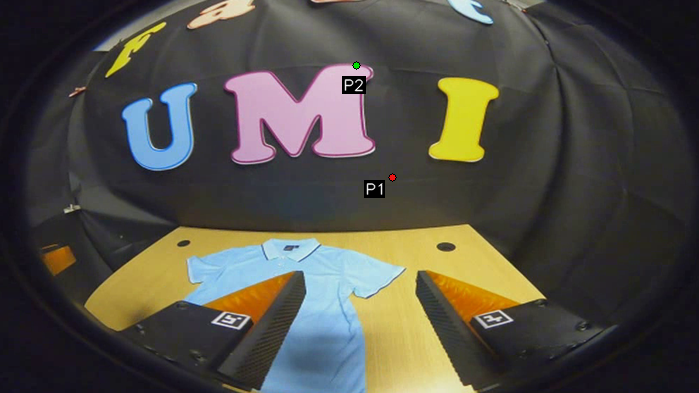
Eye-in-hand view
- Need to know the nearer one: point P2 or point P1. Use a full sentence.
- Of point P2 and point P1, nearest the camera position is point P2.
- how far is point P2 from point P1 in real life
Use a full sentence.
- The estimated distance from point P2 to point P1 is 36 cm.
